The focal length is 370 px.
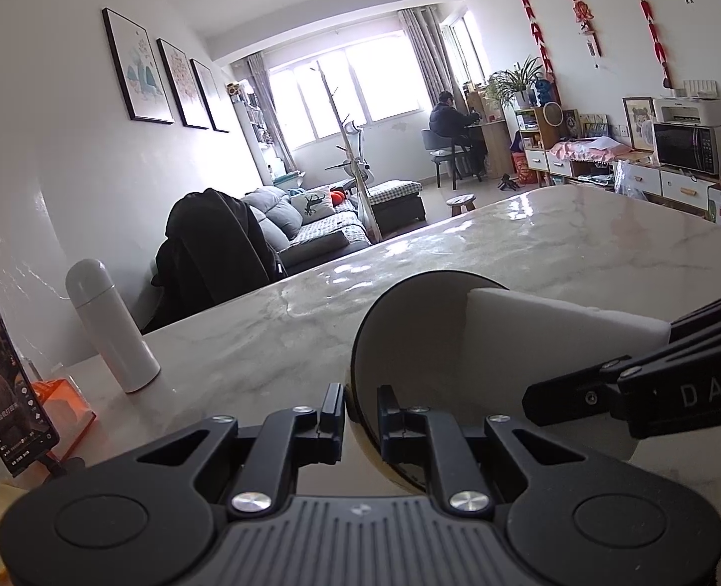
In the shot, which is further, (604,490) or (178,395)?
(178,395)

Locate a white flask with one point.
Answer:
(111, 328)

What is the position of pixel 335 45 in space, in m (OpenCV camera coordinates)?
(-0.334, -3.336, 4.184)

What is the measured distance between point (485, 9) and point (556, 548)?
4.648 meters

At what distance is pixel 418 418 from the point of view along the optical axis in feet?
0.334

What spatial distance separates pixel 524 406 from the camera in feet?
0.503

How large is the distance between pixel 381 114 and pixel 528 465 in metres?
5.265

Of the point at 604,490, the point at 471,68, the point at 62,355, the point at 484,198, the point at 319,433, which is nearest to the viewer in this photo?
the point at 604,490

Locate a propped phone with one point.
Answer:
(9, 386)

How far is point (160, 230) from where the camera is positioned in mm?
1466

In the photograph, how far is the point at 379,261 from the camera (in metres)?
0.548

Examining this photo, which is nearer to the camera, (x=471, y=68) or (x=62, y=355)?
(x=62, y=355)

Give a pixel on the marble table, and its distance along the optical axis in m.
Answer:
(545, 246), 0.410 m

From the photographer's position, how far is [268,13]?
10.215 feet

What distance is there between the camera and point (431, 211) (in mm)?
3623

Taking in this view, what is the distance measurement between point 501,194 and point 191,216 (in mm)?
3176

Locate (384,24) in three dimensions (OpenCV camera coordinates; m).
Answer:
(0.327, -3.706, 4.115)

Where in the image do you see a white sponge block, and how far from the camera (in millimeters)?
(560, 326), 149 millimeters

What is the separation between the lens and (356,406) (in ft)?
0.449

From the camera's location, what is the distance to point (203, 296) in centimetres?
107.4

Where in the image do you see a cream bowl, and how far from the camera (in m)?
[415,341], 0.167 m

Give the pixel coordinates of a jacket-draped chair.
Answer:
(211, 251)

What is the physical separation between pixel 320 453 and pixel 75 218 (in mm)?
1232
